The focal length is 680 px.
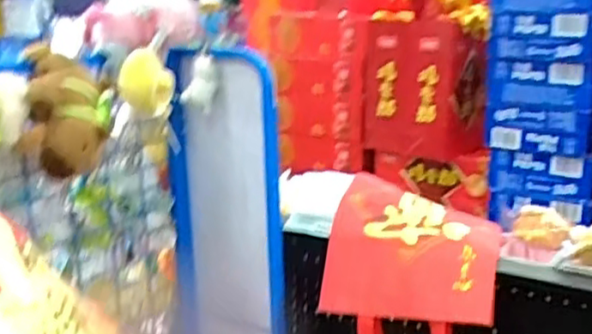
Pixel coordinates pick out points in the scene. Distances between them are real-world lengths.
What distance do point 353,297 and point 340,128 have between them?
1.232 m

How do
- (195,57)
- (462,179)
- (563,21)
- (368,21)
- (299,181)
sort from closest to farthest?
(195,57) → (299,181) → (563,21) → (462,179) → (368,21)

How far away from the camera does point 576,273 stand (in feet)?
3.110

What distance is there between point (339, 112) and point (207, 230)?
110.2cm

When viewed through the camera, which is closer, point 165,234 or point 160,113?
point 160,113

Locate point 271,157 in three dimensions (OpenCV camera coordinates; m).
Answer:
(-0.040, -0.016, 1.113)

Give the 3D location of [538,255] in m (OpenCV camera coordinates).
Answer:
(0.383, 0.140, 1.065)

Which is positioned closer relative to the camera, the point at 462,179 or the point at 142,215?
the point at 142,215

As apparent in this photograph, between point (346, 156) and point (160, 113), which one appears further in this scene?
point (346, 156)

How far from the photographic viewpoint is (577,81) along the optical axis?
5.641ft

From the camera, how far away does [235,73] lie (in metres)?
1.068

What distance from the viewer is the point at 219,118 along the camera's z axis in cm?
110.4

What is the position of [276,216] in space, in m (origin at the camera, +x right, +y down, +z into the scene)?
(-0.033, 0.084, 1.148)

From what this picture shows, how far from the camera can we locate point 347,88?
2.187 metres

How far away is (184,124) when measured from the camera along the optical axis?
1061 millimetres

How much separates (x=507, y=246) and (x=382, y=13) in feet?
4.207

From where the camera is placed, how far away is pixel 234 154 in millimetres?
1134

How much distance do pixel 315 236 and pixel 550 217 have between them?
38.0 centimetres

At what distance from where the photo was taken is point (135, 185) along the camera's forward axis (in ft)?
3.636

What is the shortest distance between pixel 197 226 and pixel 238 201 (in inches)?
3.30

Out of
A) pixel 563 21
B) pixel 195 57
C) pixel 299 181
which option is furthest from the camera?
pixel 563 21

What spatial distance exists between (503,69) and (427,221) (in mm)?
912

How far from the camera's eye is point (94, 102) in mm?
906
